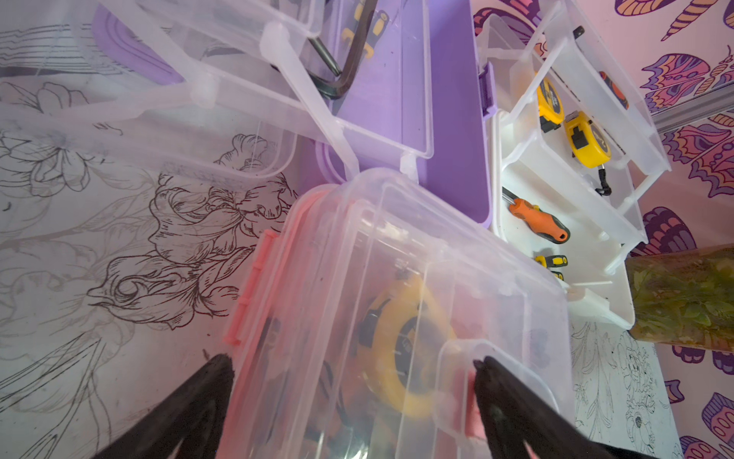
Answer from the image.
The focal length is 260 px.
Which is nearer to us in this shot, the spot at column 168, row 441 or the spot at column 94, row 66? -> spot at column 168, row 441
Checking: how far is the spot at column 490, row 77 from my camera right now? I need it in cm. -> 23.5
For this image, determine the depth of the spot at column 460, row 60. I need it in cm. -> 26.9
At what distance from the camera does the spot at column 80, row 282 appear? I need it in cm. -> 14.0
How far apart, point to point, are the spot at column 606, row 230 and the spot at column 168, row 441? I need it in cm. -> 43.4
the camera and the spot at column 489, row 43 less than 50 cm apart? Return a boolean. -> true
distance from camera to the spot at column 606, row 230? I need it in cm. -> 31.3
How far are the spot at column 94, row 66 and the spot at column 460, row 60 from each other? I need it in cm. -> 30.3
